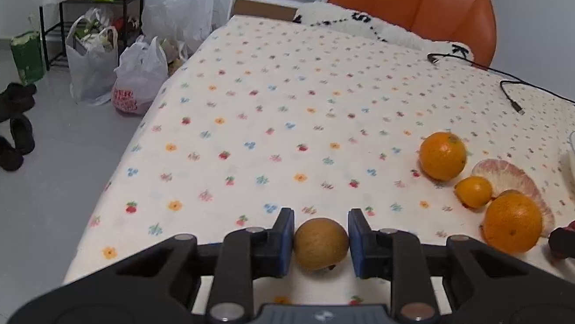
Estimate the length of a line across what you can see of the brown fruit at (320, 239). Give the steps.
Actual size ≈ 2.5 cm
Edges: (320, 217), (320, 272)
Size in pixels = 272 - 217 = 55 px
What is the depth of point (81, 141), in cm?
112.0
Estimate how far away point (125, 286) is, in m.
0.060
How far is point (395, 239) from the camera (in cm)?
10.2
